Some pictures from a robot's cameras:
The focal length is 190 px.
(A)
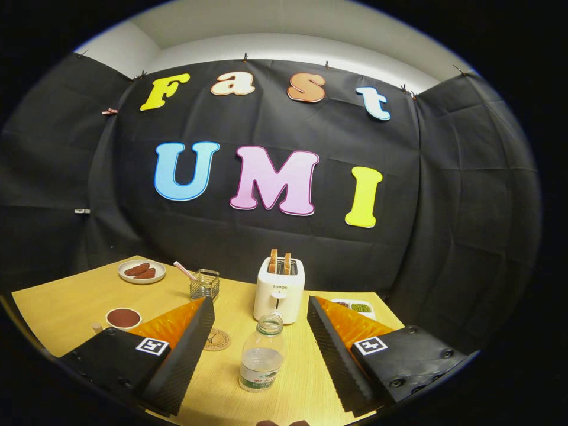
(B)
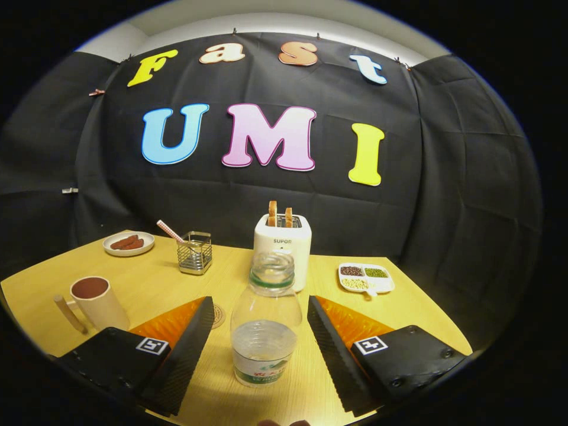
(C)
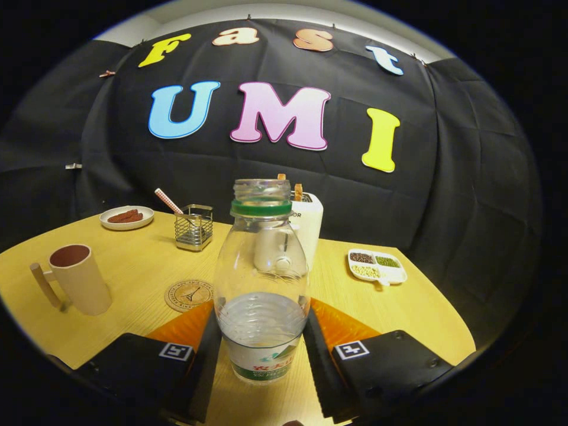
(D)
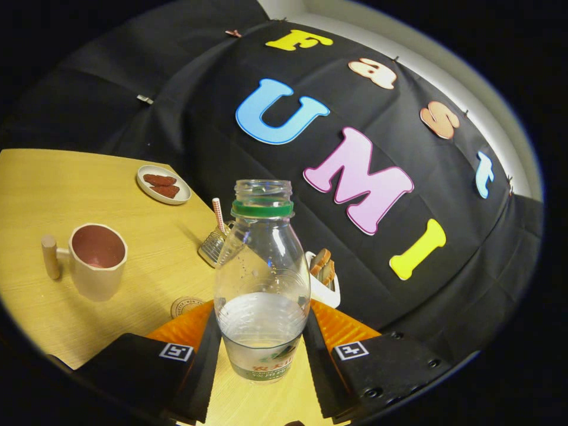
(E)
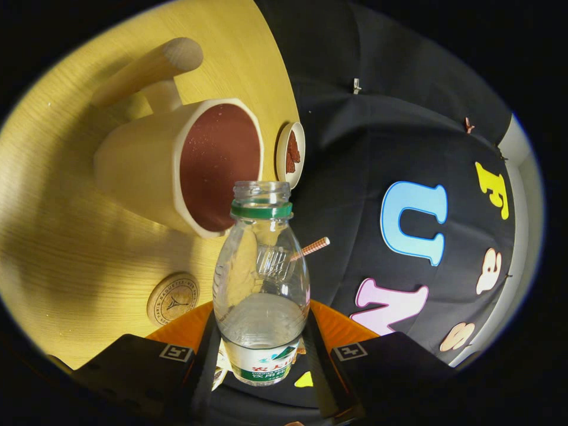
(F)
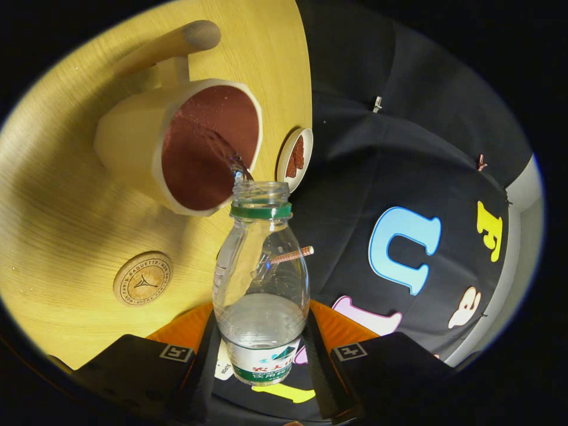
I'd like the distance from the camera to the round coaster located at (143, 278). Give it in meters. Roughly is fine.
Around 0.18 m.
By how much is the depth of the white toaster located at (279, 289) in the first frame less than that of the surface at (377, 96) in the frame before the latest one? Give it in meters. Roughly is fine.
0.27 m.
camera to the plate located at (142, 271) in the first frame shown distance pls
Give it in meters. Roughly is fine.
Around 0.55 m.
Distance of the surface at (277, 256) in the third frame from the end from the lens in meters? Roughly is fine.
Around 0.09 m.
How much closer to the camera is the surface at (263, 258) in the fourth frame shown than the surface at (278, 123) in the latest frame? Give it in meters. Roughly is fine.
0.29 m.
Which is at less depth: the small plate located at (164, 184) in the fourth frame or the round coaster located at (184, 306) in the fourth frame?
The round coaster.
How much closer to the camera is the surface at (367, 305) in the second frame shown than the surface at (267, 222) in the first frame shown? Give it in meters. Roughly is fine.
0.41 m.
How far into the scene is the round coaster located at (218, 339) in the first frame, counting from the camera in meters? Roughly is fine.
Around 0.31 m.
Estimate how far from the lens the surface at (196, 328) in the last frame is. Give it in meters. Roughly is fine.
Around 0.08 m.
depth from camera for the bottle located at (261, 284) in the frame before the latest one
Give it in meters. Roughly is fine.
Around 0.09 m.
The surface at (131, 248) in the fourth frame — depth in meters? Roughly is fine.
Around 0.28 m.
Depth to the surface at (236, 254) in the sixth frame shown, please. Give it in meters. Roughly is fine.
Around 0.09 m.
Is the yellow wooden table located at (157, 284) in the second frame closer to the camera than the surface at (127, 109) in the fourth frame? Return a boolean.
True
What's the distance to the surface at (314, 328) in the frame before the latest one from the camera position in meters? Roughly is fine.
Around 0.09 m.
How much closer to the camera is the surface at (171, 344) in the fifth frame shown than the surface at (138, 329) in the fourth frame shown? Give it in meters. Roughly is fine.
0.10 m.
